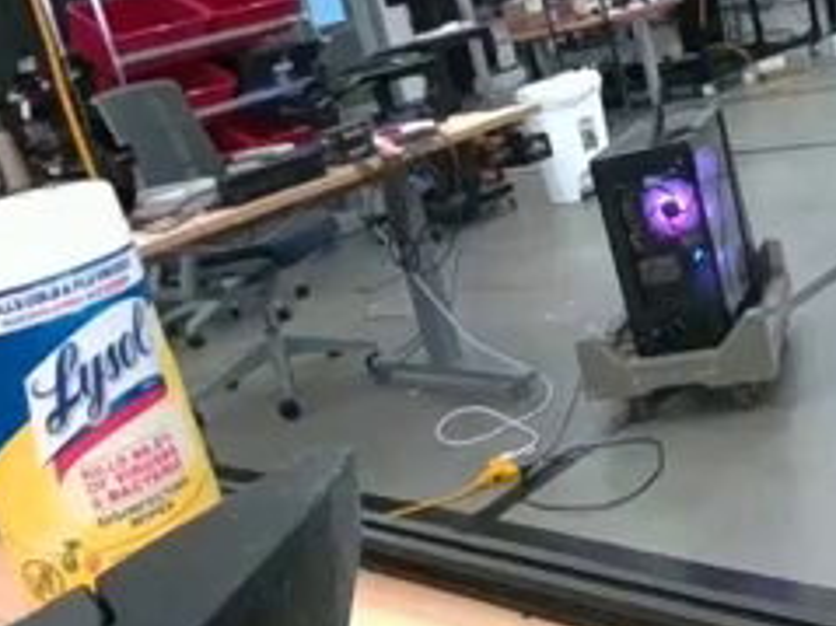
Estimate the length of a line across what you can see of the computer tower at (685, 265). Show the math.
Actual size: about 47.1 cm
Edge pixels: (657, 146), (705, 347)
Size in pixels = sqrt((705 - 657)^2 + (347 - 146)^2) = 207 px
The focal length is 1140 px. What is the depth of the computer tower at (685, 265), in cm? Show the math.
Depth = focal length * actual size / size in pixels = 1140 * 47.1 / 207 = 259.4 cm
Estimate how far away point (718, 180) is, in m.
2.62
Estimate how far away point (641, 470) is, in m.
2.42
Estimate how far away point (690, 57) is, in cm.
484.8
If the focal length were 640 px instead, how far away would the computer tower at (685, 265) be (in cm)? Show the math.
Depth = focal length * actual size / size in pixels = 640 * 47.1 / 207 = 145.6 cm
